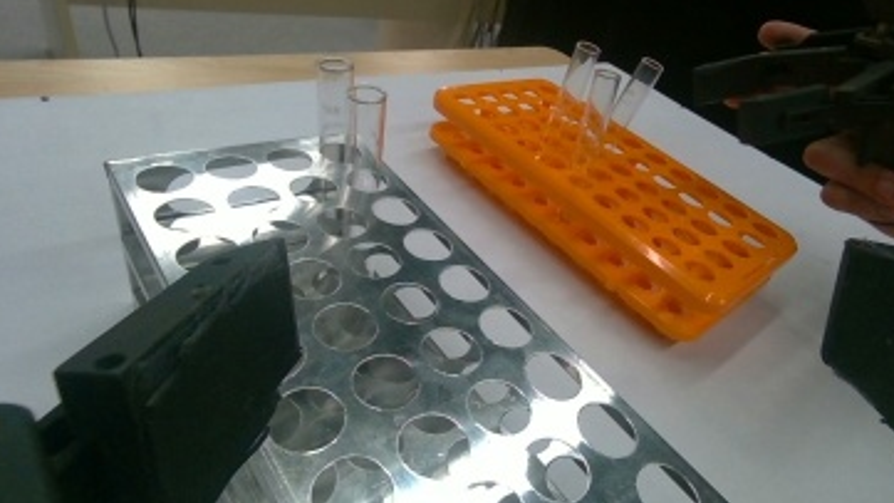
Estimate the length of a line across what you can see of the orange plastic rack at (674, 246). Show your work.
Real size ≈ 24.0 cm
Edges: (437, 97), (747, 297)
Size in pixels = √((747 − 437)² + (297 − 97)²) = 369 px
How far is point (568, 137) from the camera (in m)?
0.38
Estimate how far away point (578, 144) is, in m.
0.32
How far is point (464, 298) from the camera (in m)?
0.19
